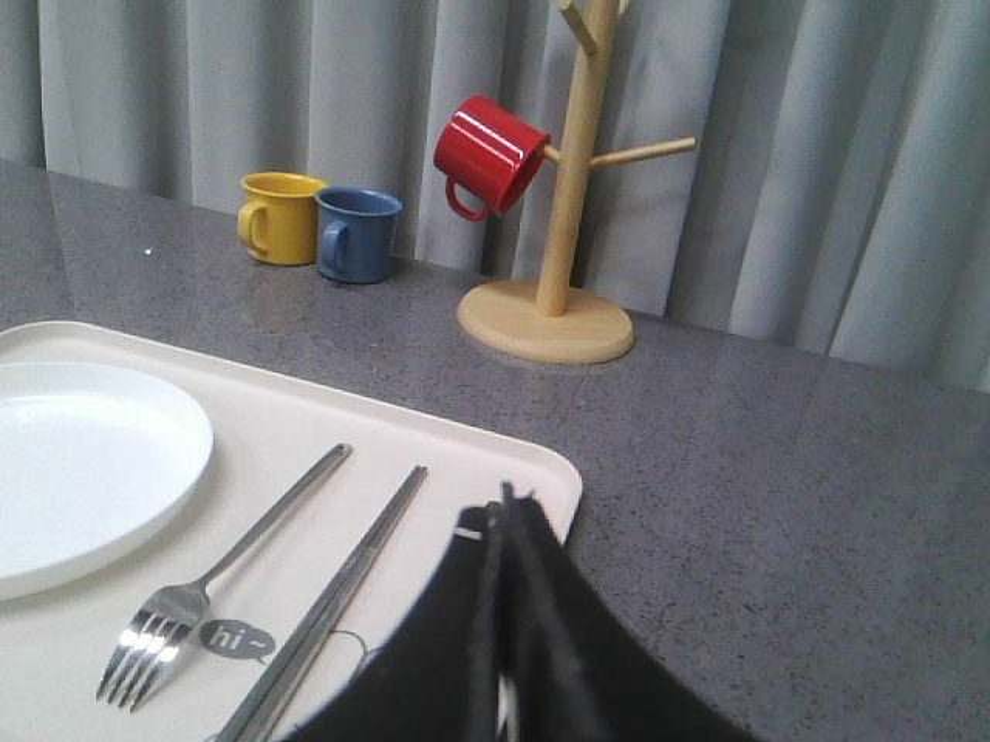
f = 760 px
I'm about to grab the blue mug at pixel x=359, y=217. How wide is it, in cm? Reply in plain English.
The true width of the blue mug at pixel x=359, y=217 is 6.5 cm.
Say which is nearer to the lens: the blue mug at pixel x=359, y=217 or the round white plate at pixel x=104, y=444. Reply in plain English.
The blue mug at pixel x=359, y=217 and the round white plate at pixel x=104, y=444 differ in depth, and the closer of them is the round white plate.
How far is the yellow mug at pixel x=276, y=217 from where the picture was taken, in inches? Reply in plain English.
From the lens, the yellow mug at pixel x=276, y=217 is about 26.2 in away.
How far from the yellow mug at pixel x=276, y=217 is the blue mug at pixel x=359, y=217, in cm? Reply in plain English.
As the crow flies, the blue mug at pixel x=359, y=217 to the yellow mug at pixel x=276, y=217 is 8.5 cm.
